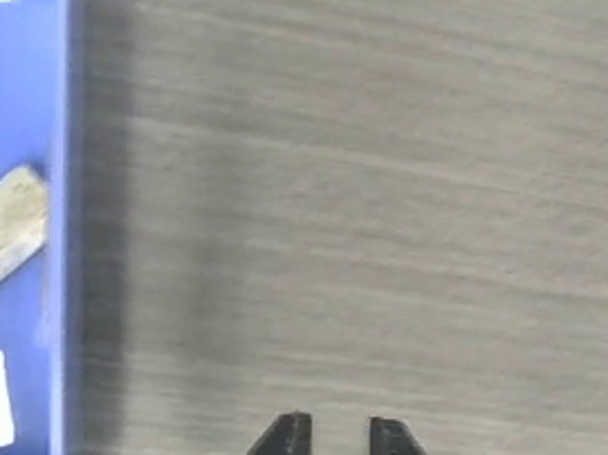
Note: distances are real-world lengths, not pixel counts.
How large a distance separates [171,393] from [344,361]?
0.053 meters

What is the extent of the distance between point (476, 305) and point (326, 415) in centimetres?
5.8

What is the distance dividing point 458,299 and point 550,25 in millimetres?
92

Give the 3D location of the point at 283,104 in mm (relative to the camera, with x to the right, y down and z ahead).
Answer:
(-6, -36, 270)

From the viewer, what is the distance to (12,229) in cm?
24.4

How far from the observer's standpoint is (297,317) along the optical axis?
0.265 m

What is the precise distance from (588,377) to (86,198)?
0.165 m

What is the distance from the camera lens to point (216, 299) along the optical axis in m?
0.263

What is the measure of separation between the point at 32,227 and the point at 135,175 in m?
0.034

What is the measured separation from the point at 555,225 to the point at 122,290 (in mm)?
136

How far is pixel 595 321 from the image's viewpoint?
277 mm

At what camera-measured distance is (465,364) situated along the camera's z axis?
10.66 inches

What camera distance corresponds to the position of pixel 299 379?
26.4 centimetres

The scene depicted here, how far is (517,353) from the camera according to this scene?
0.896 ft

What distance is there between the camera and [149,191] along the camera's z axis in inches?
10.35

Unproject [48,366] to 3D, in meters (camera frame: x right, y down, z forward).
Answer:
(-0.073, 0.040, 0.253)

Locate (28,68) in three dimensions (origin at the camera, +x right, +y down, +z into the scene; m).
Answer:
(-0.078, -0.044, 0.258)

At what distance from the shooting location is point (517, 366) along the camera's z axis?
0.273 metres
